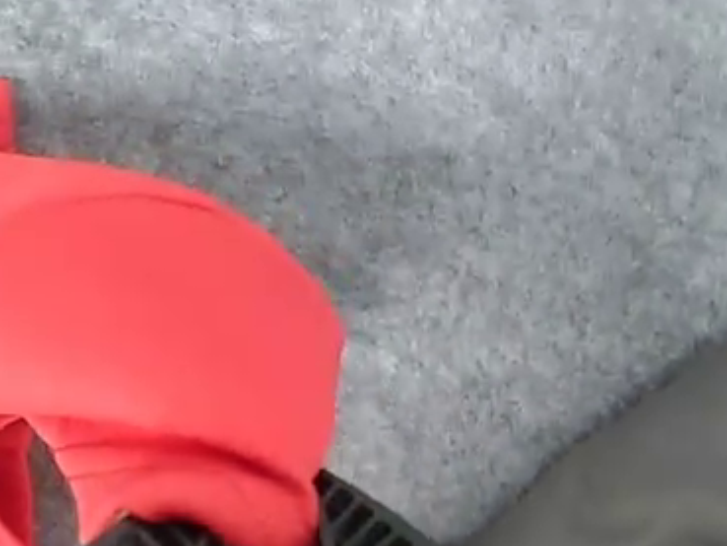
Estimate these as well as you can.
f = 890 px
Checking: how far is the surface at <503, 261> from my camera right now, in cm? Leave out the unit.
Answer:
27.4
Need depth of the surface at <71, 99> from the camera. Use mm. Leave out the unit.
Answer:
249
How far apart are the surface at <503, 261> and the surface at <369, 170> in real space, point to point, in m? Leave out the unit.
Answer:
0.050
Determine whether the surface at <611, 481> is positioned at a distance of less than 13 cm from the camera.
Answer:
no
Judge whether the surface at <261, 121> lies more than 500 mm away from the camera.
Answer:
no
